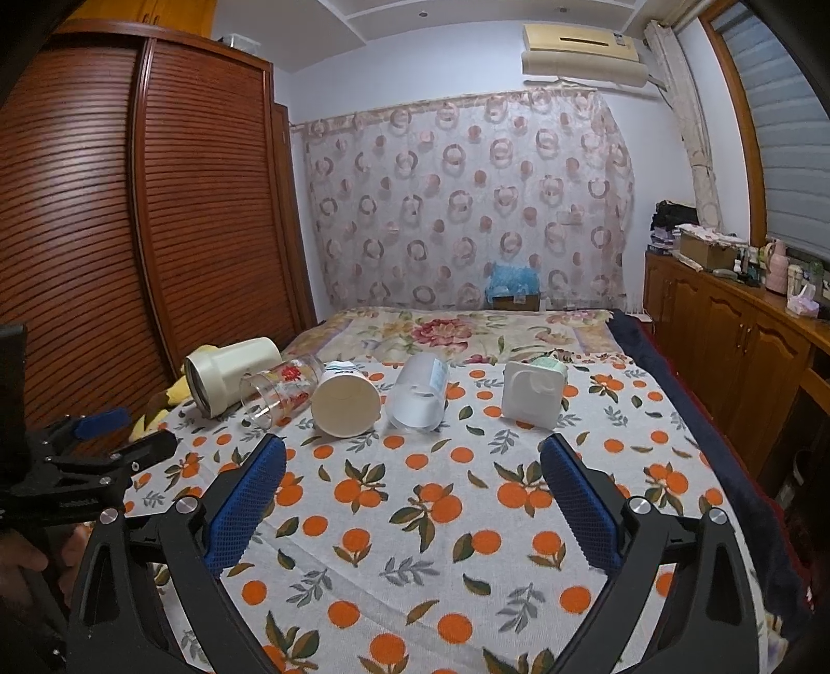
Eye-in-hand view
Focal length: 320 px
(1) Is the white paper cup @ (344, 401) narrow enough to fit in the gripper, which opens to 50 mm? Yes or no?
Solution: No.
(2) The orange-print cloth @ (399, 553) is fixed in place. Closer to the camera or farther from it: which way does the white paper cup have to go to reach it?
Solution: Closer.
